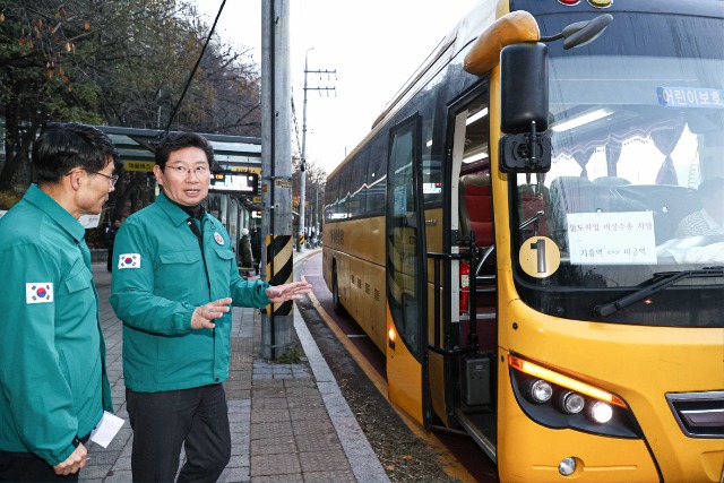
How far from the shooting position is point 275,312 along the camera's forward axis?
24.4ft

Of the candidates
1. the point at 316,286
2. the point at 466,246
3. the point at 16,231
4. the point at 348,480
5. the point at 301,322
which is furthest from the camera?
the point at 316,286

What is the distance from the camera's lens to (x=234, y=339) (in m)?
8.91

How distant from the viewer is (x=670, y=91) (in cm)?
330

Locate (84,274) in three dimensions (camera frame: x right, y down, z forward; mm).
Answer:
(-1052, 124, 2174)

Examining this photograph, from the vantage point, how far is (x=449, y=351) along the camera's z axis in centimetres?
427

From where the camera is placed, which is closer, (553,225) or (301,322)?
(553,225)

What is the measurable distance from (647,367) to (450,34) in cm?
317

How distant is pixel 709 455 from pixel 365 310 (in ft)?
18.3

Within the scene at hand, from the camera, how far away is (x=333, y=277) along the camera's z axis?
41.0 feet

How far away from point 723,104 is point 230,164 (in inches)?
560

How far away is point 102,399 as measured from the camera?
2.46 m

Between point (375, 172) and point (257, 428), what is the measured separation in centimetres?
393

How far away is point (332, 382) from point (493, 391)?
272 centimetres

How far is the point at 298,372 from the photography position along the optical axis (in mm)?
6965

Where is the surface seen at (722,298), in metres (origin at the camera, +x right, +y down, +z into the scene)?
(1.85, 0.29, 2.94)

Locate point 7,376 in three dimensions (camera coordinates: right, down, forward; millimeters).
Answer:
(-1158, 440, 1874)

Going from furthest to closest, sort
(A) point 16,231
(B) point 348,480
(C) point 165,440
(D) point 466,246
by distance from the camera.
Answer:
(D) point 466,246, (B) point 348,480, (C) point 165,440, (A) point 16,231

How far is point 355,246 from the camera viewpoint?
916 centimetres

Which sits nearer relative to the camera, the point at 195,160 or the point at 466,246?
the point at 195,160

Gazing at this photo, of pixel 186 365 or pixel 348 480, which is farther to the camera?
pixel 348 480

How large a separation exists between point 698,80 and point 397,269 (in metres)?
2.82

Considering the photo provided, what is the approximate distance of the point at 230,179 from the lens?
11266 mm
